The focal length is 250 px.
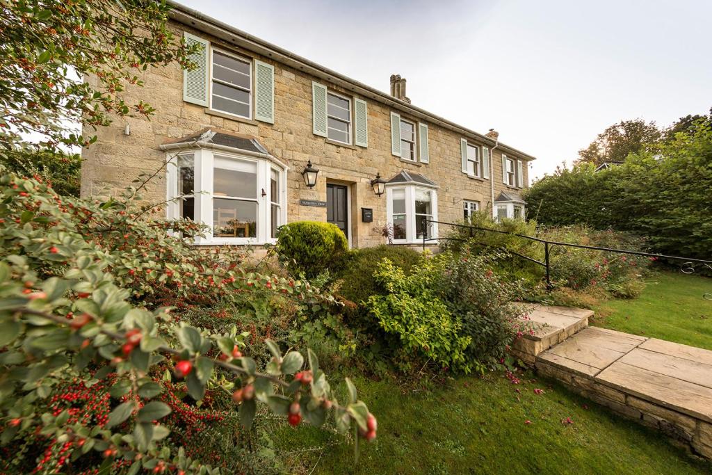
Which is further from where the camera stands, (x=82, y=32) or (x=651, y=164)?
(x=651, y=164)

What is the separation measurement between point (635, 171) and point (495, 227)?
839 centimetres

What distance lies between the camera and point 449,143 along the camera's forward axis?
10.5 meters

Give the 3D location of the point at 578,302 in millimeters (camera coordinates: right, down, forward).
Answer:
(3789, 1111, 4199)

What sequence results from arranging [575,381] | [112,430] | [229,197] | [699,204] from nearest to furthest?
[112,430]
[575,381]
[229,197]
[699,204]

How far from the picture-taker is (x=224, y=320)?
215 centimetres

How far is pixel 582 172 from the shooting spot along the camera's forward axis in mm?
11781

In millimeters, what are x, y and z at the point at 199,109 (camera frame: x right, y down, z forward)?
(-3494, -2851, 5504)

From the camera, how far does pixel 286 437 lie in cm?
190

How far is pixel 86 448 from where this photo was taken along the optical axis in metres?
0.72

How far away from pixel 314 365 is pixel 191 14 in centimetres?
752

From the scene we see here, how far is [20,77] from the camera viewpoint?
185 cm

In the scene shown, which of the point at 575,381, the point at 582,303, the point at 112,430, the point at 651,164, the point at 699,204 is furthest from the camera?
the point at 651,164

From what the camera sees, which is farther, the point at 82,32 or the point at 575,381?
the point at 575,381

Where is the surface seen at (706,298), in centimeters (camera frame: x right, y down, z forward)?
(719, 124, 506)

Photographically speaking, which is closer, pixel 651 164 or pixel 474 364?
pixel 474 364

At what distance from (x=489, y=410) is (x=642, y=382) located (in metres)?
1.40

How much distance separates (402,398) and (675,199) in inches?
481

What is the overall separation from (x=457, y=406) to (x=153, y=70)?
24.6ft

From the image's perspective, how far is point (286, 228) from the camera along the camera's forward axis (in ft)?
14.3

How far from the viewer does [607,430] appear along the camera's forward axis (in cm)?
208

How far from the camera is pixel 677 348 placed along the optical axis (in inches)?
114

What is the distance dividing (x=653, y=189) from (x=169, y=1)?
51.0ft
